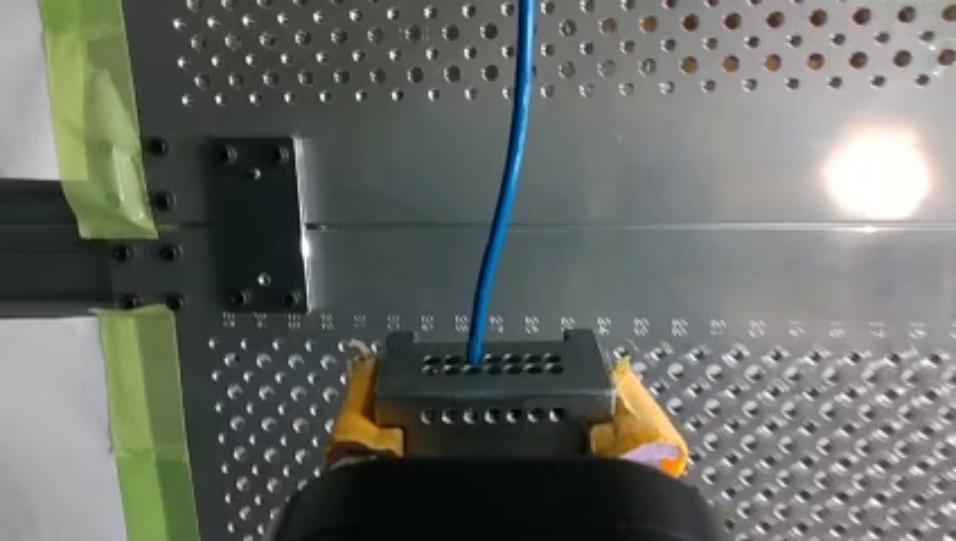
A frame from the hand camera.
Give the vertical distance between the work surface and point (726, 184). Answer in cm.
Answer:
It's 0.0 centimetres up.
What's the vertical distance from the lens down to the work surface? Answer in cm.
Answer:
The camera is at 36.9 centimetres.
